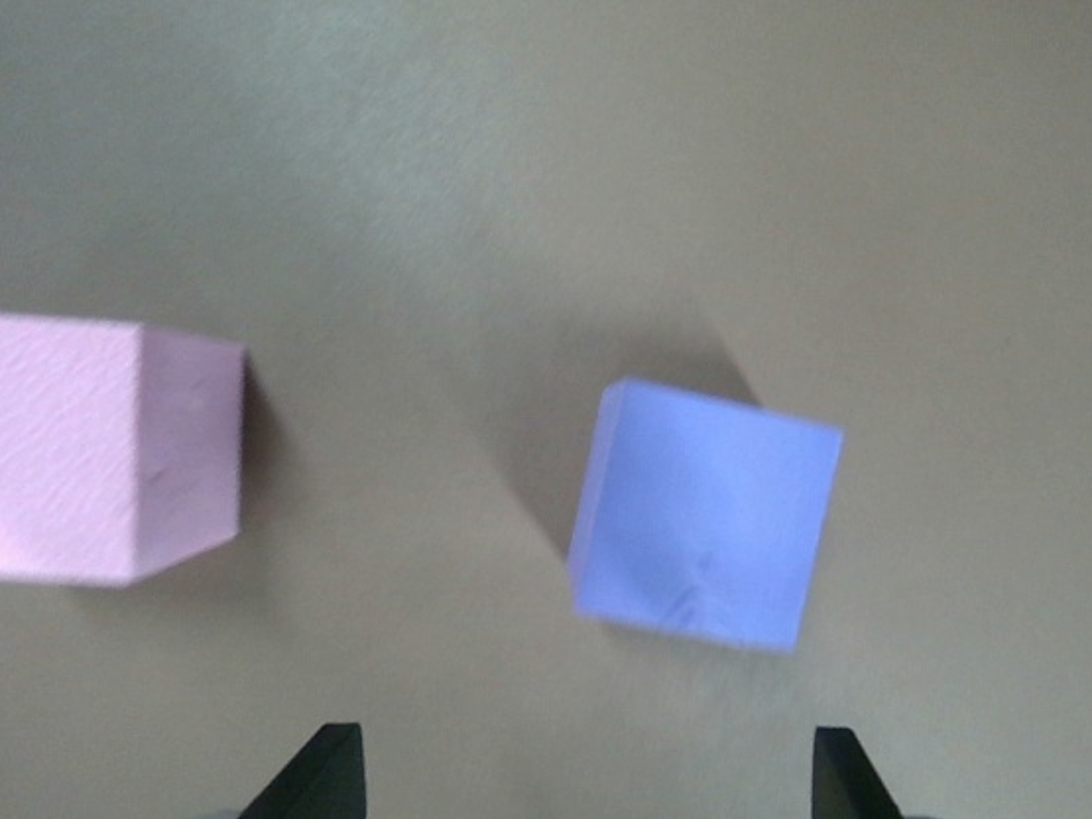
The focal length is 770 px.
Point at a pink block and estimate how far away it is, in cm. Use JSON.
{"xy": [121, 412], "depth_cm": 17.6}
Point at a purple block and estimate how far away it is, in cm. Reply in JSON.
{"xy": [705, 491], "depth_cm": 19.6}
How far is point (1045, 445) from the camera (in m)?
0.271
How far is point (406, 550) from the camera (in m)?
0.248
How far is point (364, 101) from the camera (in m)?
0.235
